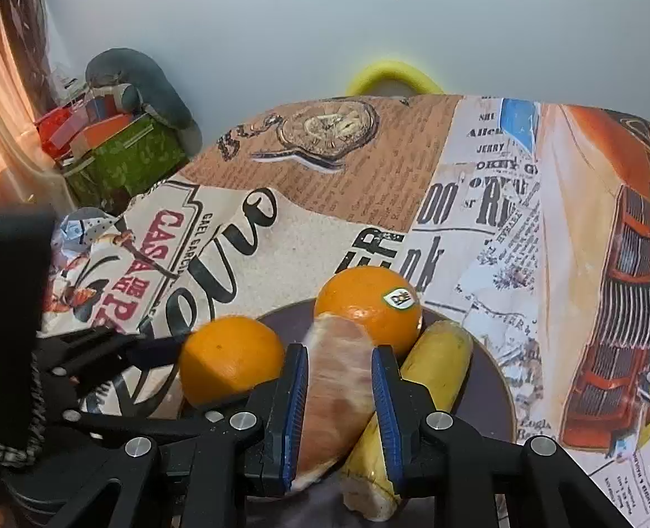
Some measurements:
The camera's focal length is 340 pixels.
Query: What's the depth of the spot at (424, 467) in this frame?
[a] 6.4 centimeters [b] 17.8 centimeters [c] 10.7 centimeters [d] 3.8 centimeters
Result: [a]
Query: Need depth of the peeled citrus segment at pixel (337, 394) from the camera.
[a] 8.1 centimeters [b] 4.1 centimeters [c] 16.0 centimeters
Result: [c]
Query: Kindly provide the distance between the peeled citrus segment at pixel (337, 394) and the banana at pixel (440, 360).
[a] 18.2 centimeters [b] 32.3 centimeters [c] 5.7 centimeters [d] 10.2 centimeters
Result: [c]
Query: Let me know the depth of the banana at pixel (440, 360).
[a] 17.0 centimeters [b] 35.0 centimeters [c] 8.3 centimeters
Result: [a]
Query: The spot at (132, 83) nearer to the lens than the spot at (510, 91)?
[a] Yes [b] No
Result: [b]
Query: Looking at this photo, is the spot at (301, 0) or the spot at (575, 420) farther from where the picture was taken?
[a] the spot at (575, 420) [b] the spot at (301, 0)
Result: [b]
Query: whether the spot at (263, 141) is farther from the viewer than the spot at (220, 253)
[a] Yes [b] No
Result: [a]
